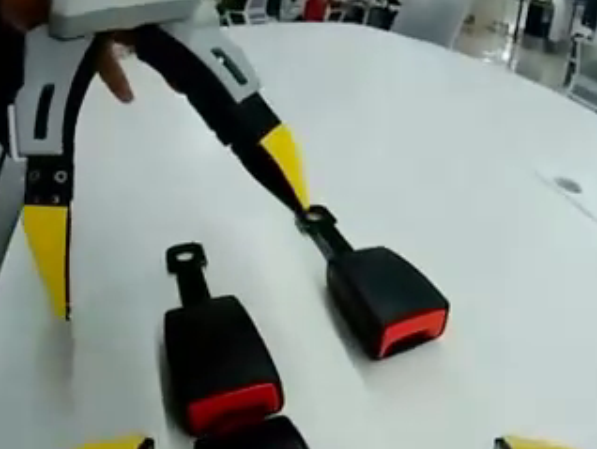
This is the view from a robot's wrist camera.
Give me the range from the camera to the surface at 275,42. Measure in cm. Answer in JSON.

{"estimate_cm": 111.8}

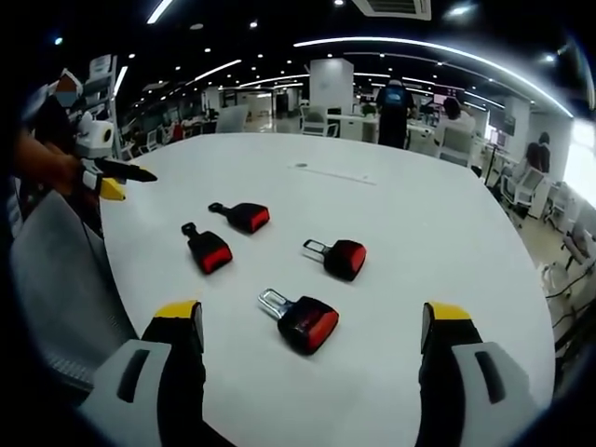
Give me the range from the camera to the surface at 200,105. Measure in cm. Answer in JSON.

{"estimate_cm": 493.8}

